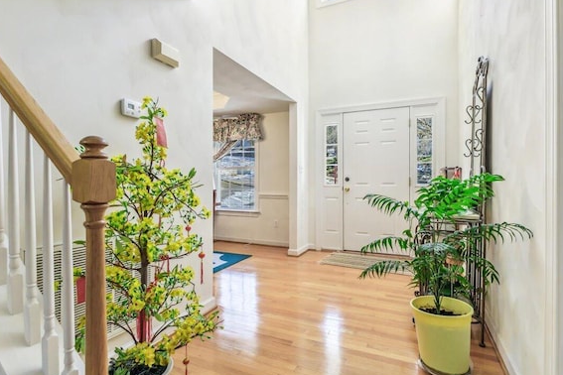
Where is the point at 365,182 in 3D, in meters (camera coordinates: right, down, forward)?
(1.17, -0.08, 4.11)

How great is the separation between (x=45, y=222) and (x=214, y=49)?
2010mm

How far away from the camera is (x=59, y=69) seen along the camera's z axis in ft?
4.56

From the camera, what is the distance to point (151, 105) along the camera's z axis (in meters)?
1.82

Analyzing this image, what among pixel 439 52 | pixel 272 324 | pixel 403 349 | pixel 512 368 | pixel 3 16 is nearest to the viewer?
pixel 3 16

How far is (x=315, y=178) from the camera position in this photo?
4388mm

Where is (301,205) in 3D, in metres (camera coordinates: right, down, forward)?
(0.28, 0.26, 4.19)

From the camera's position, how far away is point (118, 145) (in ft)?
5.43

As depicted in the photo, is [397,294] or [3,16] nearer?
[3,16]

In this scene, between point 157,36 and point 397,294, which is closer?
point 157,36

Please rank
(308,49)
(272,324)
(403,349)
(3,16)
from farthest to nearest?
(308,49), (272,324), (403,349), (3,16)

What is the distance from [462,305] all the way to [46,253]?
1878 mm

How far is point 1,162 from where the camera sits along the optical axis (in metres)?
0.99

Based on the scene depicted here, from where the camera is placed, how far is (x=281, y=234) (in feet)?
15.4

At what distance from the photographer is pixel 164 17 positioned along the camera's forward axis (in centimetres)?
192

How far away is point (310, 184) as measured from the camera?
14.4 feet

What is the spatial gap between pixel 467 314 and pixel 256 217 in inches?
143

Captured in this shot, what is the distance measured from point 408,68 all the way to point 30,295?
4.28m

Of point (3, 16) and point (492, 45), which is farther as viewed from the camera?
point (492, 45)

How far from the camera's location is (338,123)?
14.0 ft

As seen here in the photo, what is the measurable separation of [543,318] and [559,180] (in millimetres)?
560

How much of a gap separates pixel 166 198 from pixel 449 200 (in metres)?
1.43

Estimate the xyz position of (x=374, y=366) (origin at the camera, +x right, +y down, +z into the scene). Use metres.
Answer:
(0.52, 0.99, 1.64)
